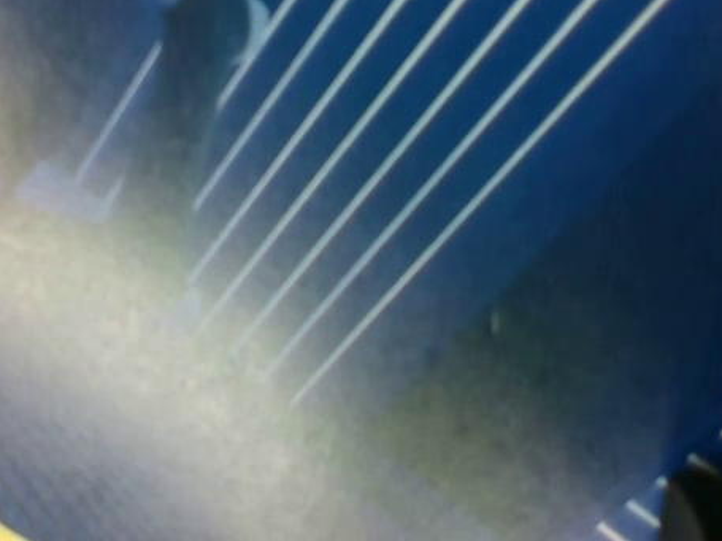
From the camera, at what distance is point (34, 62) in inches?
4.19

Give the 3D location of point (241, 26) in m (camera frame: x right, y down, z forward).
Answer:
(-0.012, -0.026, 0.100)

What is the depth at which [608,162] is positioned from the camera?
9.9 cm

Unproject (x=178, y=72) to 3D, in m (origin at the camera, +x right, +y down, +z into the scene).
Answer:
(-0.020, -0.022, 0.104)

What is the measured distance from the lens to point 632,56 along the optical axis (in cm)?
9.4

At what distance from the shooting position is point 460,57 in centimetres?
9.7

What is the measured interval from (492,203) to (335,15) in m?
0.026

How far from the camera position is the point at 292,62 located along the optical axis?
0.331 ft

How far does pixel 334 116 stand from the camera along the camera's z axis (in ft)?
0.337

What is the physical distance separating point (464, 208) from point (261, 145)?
0.023 m

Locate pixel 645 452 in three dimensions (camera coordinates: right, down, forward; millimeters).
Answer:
(33, 22, 113)

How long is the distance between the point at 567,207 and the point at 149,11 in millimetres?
49

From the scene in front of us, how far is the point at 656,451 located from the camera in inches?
4.44

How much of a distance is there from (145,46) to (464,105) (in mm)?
35

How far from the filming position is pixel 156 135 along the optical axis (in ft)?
0.352

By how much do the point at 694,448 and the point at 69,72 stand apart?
0.272ft

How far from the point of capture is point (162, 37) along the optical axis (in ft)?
0.336
